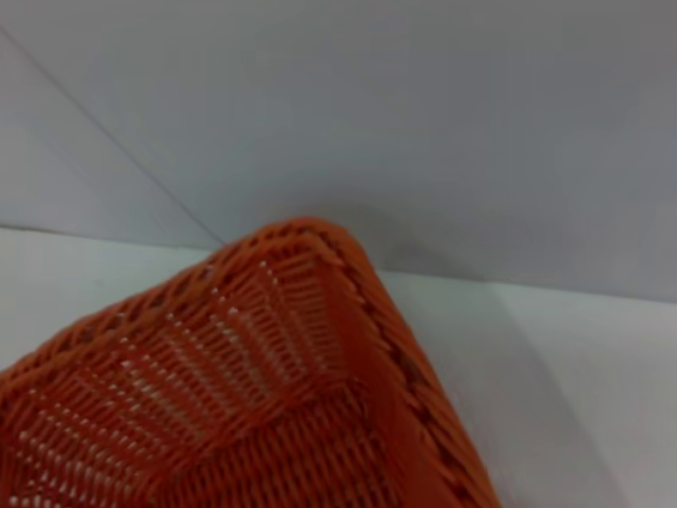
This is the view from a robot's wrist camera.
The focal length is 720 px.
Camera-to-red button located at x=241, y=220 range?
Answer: Not visible.
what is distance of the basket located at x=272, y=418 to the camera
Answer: 0.403 m.
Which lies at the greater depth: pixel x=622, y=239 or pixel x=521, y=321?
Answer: Pixel x=521, y=321.
